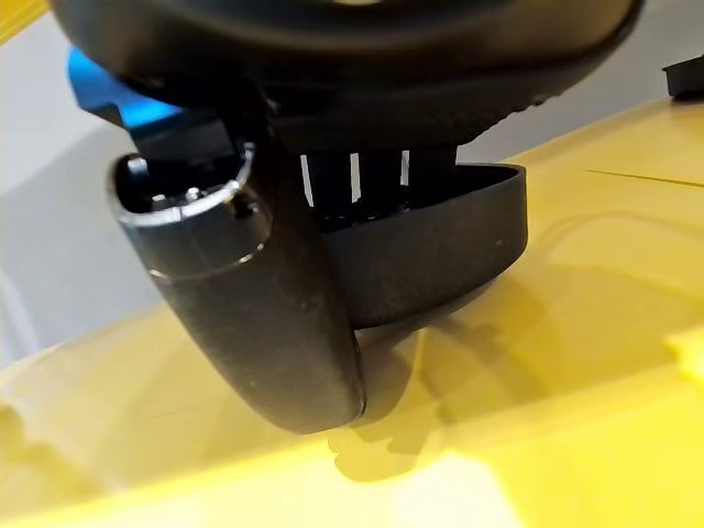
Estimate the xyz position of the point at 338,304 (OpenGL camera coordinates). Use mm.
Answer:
(-3, -8, -79)

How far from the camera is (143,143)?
0.057 metres

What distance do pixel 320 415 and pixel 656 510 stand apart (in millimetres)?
84

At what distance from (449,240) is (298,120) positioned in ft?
0.178

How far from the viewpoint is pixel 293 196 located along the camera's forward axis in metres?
0.067

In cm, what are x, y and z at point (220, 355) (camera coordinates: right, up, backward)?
(-2.9, -1.8, -7.2)

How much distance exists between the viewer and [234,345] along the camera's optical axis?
0.226 ft

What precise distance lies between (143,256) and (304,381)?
0.042 meters

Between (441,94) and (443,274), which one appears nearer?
(441,94)

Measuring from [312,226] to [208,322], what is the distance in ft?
0.098

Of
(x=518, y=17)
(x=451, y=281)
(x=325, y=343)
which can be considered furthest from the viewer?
(x=451, y=281)

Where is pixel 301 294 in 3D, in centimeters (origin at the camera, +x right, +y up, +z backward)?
(-1.0, -0.4, -6.7)

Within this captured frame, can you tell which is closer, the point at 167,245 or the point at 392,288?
the point at 167,245

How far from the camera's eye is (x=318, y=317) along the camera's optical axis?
72mm

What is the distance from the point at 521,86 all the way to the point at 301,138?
42 mm

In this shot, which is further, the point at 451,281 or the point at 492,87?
the point at 451,281

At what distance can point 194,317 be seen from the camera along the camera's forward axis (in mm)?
67

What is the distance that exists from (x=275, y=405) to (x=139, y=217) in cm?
5.2

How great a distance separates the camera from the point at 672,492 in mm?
78

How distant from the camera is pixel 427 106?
6.2 cm

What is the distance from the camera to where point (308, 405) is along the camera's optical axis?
0.270ft

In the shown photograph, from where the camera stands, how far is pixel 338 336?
7.9cm

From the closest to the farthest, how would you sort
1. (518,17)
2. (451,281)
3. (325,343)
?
(518,17)
(325,343)
(451,281)
